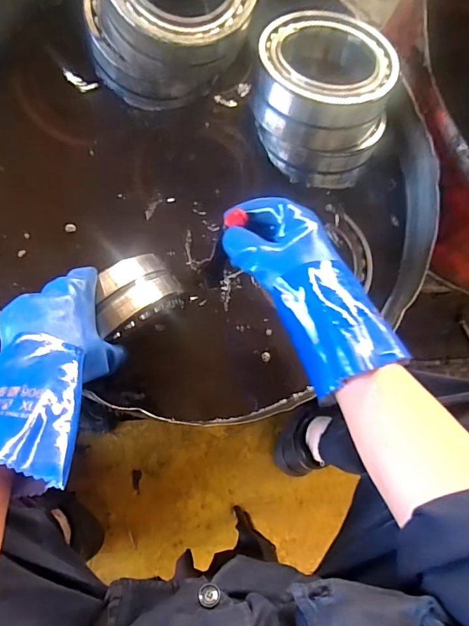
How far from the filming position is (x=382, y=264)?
0.673 m

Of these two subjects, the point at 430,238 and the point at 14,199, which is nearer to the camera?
the point at 14,199

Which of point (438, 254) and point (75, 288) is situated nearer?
point (75, 288)

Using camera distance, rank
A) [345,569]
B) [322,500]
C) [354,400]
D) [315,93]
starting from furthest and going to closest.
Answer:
[322,500] > [315,93] > [345,569] > [354,400]

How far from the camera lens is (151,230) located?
1.779ft

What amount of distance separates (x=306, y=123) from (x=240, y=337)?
273mm

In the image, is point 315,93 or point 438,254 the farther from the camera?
point 438,254

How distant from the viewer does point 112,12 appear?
0.482m

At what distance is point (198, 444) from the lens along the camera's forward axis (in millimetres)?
792

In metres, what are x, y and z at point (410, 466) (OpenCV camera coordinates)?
(0.139, 0.123, 0.339)

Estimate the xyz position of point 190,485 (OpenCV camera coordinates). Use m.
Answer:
(-0.086, 0.332, 0.779)

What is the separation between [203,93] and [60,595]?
1.977 feet

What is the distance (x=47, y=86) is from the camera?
56.0 centimetres

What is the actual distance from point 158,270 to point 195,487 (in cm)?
47.4

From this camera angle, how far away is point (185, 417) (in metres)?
0.532

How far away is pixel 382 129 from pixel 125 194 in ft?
1.107

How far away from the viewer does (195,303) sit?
1.749 feet

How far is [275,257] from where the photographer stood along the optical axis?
1.373ft

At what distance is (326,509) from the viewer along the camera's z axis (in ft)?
2.709

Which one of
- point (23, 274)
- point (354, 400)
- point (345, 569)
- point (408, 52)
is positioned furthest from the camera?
point (408, 52)

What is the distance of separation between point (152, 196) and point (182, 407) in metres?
0.266

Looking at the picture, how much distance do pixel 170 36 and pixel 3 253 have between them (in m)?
0.289

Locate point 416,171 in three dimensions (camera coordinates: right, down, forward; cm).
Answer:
(23.4, -17.9, 62.1)
